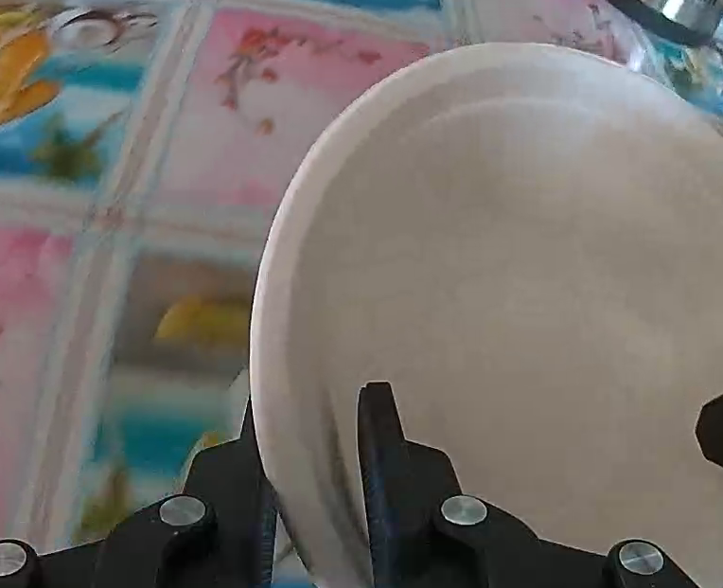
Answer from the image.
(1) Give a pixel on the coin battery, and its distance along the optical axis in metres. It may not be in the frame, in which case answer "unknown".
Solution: unknown
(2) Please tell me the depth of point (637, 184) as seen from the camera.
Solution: Roughly 0.153 m.
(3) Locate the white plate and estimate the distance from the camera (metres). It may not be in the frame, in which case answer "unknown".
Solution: (542, 298), 0.158 m
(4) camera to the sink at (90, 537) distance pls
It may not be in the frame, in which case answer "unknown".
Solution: unknown
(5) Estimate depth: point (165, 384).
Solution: About 0.169 m from the camera.
